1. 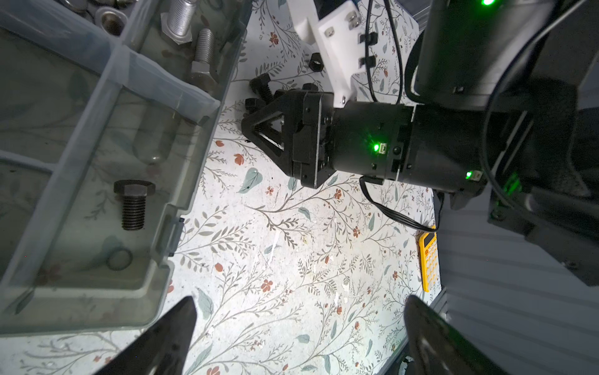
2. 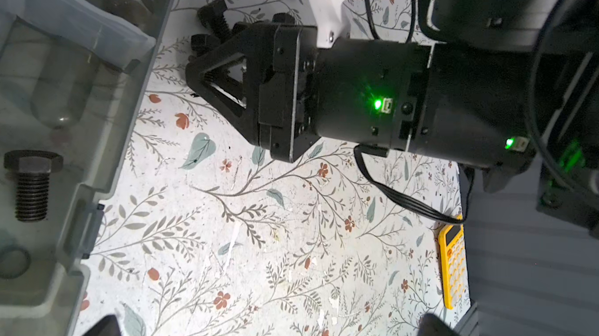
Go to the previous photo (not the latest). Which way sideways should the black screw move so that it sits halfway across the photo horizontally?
Right.
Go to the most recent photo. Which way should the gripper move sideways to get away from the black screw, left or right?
Right.
